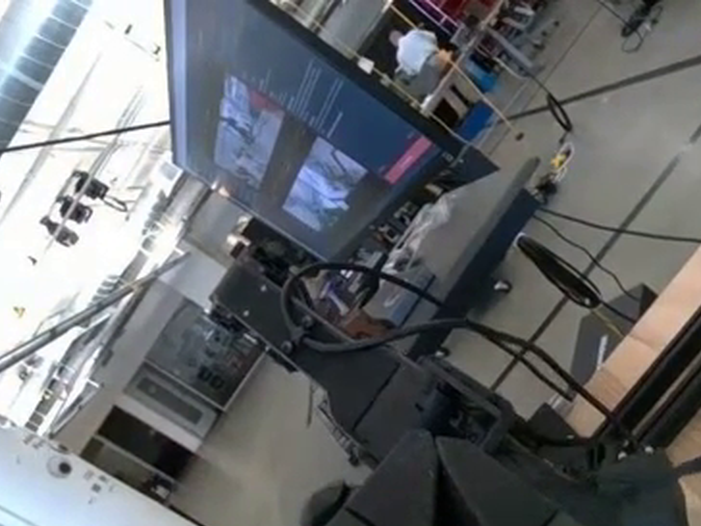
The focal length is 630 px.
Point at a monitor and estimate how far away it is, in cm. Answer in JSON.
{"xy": [303, 141], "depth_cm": 96.7}
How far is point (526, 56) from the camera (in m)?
4.72
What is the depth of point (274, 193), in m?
1.21
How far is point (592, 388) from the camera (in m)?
0.73
